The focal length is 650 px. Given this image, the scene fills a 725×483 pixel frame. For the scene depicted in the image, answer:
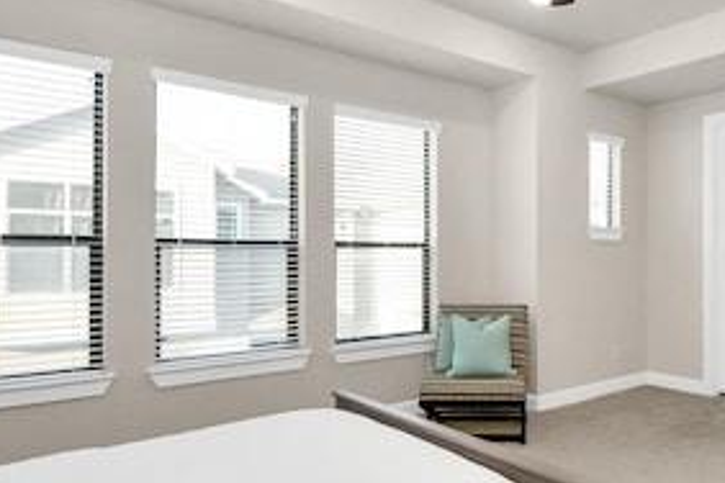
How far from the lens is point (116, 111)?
12.9ft

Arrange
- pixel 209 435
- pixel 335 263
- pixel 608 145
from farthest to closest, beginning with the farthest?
pixel 608 145 > pixel 335 263 > pixel 209 435

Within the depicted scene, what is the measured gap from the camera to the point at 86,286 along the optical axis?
3.89m

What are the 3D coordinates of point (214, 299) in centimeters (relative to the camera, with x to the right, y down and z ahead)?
(-78, 34, 419)

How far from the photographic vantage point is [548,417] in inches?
182

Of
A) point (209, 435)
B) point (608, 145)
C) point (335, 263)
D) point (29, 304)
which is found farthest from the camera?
point (608, 145)

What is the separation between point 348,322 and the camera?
180 inches

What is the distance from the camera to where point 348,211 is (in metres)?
4.59

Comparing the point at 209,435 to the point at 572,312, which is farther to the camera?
the point at 572,312

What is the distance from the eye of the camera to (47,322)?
3.80 meters

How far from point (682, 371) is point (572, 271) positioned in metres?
1.38

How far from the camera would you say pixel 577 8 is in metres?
4.12

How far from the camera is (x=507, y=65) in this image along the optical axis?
458cm

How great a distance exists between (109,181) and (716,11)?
375cm

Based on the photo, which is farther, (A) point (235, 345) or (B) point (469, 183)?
(B) point (469, 183)

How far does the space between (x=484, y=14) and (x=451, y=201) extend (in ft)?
4.52

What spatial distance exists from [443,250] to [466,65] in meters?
1.35

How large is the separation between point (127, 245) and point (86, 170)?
0.42 meters

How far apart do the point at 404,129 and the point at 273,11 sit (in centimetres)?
130

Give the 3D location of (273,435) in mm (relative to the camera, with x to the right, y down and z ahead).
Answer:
(-263, 668, 2403)

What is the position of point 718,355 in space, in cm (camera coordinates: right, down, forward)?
(293, 95, 480)

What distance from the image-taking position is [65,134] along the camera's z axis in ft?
12.6
